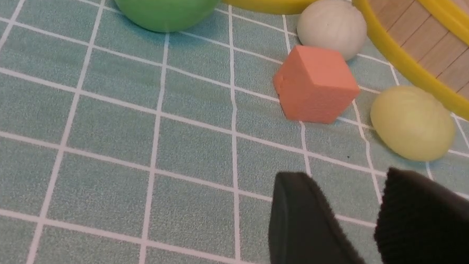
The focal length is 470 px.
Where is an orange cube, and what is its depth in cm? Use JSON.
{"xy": [315, 82], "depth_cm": 29.5}
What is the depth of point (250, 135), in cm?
29.6
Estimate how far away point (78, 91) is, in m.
0.27
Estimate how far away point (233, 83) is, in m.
0.32
